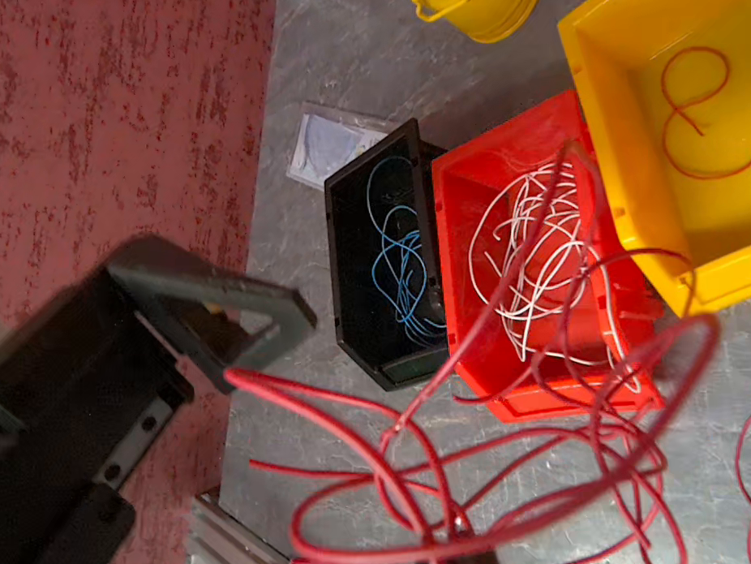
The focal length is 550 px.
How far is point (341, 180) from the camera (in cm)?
48.2
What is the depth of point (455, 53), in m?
0.513
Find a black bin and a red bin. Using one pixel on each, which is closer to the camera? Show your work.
Black bin: at (348, 206), depth ~ 49.6 cm
Red bin: at (458, 190), depth ~ 40.3 cm
Depths: 40.3 < 49.6
Closer to the camera: red bin
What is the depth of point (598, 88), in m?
0.322
